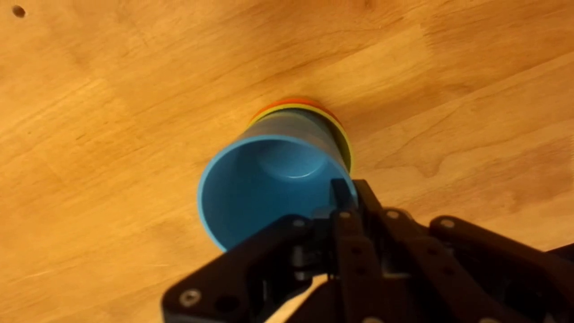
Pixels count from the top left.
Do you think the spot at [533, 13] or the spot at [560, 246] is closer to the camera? Looks like the spot at [533, 13].
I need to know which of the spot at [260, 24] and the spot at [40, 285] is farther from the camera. I'd go with the spot at [40, 285].
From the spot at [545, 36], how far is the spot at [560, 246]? I get 24.3 cm.
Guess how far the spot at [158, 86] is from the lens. I'd say 29.6 cm.
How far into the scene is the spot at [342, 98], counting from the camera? The spot at [342, 98] sits about 30.1 cm away.
